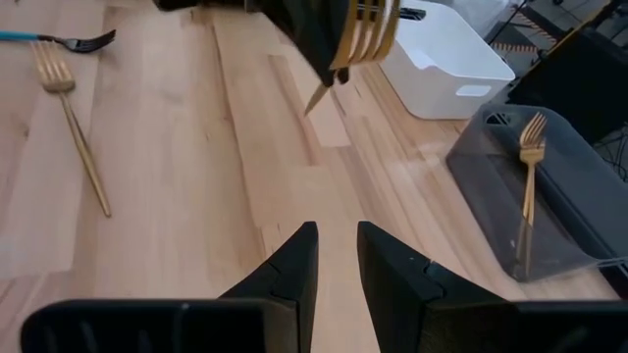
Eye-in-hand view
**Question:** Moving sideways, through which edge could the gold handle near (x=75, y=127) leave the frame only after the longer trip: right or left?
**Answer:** right

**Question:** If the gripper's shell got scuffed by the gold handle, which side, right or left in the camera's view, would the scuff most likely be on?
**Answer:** left

